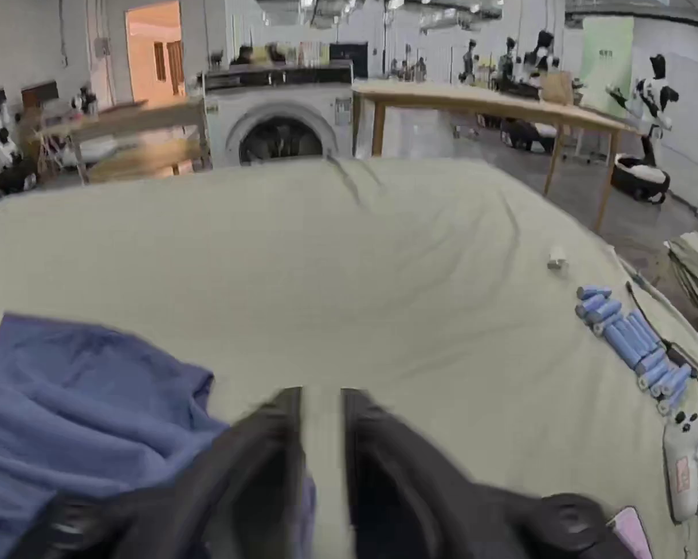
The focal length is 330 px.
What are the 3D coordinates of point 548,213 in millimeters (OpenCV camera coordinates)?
(440, -133, 622)

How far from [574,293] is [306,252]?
0.402 m

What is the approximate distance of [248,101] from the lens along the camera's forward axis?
106.6 cm

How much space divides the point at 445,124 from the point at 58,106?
623.6cm

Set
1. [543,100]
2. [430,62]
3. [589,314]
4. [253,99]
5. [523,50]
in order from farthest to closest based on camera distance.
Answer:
[430,62] > [523,50] > [543,100] > [253,99] > [589,314]

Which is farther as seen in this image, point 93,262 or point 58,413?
point 93,262

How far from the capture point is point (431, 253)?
0.478m

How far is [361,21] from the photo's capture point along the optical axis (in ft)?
19.001

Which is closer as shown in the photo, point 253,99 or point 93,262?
point 93,262

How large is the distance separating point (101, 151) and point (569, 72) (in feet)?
14.974

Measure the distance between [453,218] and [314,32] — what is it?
7.685 meters

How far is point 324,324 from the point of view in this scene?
35.4 cm

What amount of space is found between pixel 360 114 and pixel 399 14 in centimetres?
695.3

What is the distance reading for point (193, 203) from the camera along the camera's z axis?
2.003 ft

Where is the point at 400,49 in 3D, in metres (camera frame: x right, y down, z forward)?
(1.279, -5.164, 6.130)

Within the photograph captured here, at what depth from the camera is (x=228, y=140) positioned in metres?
1.155

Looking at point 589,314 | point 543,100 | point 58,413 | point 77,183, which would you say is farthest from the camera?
point 77,183

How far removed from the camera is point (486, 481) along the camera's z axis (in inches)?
8.61

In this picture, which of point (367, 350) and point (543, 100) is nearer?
point (367, 350)

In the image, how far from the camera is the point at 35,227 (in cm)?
51.4

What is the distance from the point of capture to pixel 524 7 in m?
3.912

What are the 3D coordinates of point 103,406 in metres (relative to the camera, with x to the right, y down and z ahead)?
(-0.215, 0.120, 0.223)

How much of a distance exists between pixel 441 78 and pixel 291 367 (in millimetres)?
7987
